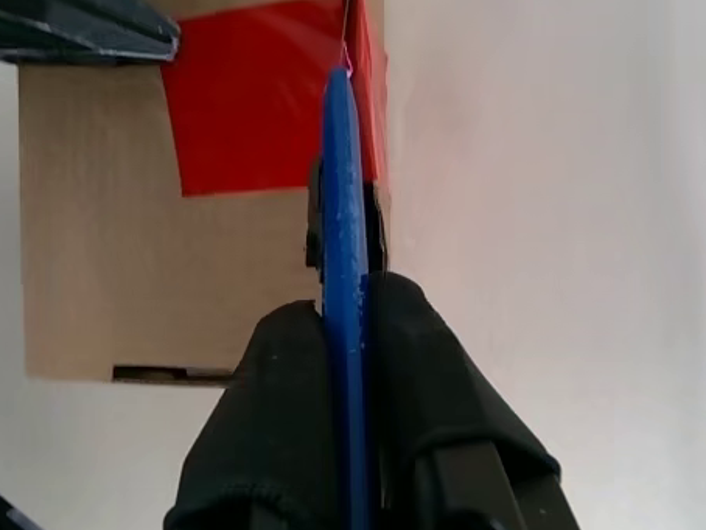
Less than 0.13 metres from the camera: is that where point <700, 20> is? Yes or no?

no

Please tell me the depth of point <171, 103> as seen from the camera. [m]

0.133 metres

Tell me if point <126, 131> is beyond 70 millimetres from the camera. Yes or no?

yes

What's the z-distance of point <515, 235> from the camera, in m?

0.200 metres

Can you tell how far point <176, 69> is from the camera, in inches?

5.2 inches

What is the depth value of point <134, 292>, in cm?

13.5 centimetres

